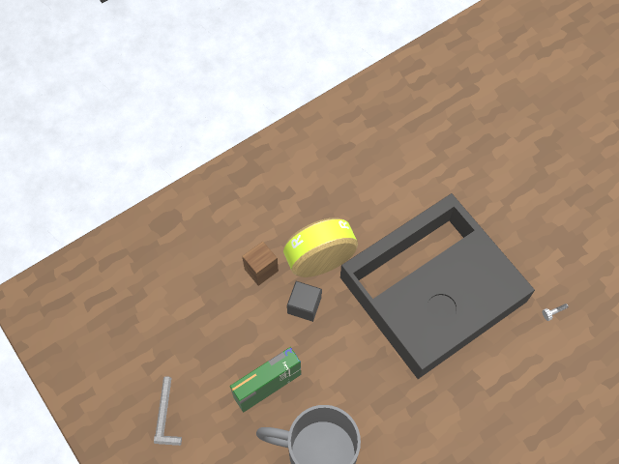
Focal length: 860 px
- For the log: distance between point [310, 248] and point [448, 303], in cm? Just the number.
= 17.2
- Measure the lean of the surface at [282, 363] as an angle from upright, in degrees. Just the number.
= 89
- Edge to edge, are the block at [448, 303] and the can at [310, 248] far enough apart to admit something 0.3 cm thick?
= yes
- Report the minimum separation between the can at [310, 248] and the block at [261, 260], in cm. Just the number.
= 1.0
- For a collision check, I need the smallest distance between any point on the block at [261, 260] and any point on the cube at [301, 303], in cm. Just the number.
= 3.3
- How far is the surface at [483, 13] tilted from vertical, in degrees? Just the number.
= 90
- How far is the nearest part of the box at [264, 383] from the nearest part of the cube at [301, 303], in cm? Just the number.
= 5.3
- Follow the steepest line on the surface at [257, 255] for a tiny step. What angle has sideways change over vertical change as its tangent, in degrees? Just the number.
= 90
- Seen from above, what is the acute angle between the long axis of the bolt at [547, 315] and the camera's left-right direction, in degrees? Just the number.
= 25
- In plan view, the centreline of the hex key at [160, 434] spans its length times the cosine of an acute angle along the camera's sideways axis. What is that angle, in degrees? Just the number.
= 86
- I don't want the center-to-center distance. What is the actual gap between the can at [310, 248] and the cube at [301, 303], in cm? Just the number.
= 0.7
